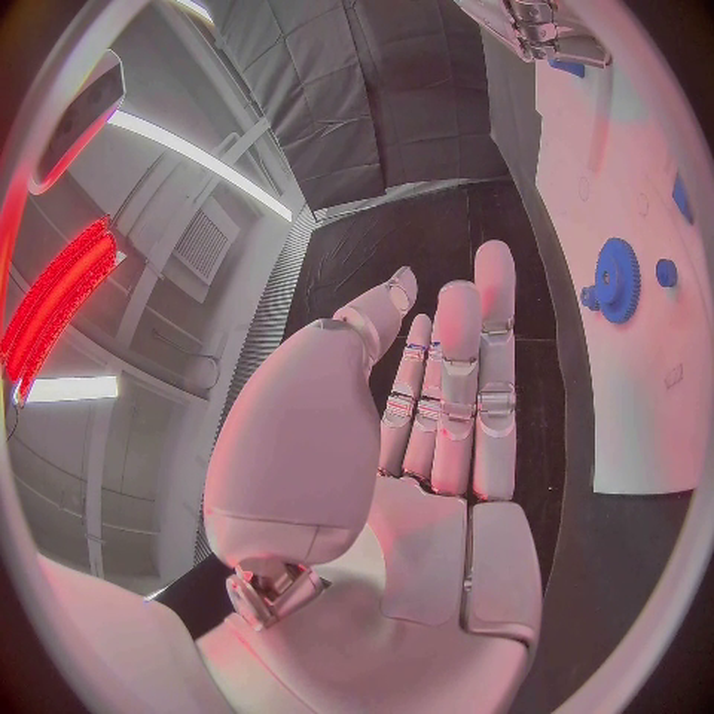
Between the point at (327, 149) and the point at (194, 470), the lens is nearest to the point at (327, 149).
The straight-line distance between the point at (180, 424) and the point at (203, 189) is 139.3 centimeters.
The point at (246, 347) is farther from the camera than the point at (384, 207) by 19.7 centimeters.
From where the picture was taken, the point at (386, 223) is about 102.8 centimeters away.
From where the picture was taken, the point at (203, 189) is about 102.3 centimeters away.
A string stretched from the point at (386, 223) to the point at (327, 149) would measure 47.6 centimeters.
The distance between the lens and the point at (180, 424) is 111.0 centimeters.
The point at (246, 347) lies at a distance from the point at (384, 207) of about 116.6 centimeters.
